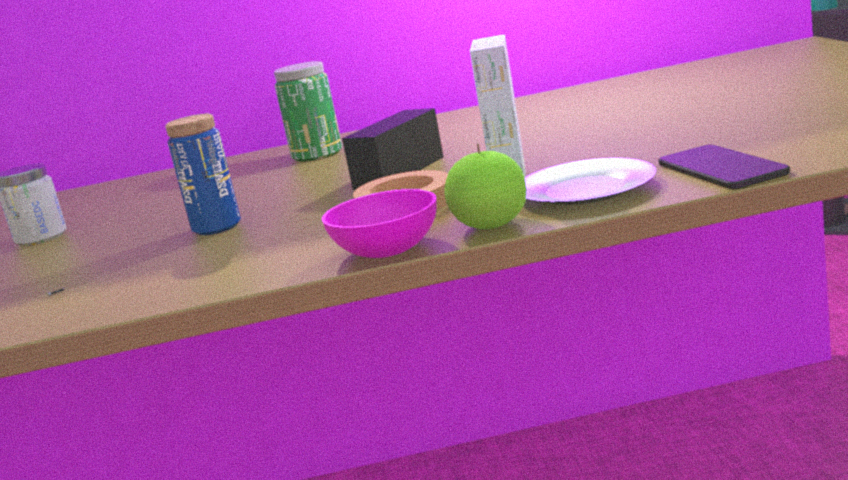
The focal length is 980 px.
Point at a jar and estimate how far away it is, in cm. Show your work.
Position in the image: (307, 111)
Opposite edges: (297, 64), (318, 159)
Apparent span = √((318 − 297)² + (159 − 64)²) = 97 px
Actual span ≈ 14.3 cm
Distance from the camera = focal length × actual span ÷ apparent span = 980 × 14.3 ÷ 97 = 144.5 cm
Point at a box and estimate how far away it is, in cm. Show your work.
Position in the image: (496, 97)
Opposite edges: (480, 111), (515, 105)
Apparent span = √((515 − 480)² + (111 − 105)²) = 36 px
Actual span ≈ 4.0 cm
Distance from the camera = focal length × actual span ÷ apparent span = 980 × 4.0 ÷ 36 = 108.9 cm
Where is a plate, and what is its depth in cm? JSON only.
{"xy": [587, 180], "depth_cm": 109.0}
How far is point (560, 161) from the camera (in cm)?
120.4
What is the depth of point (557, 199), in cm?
101.3
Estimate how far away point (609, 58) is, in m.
1.684
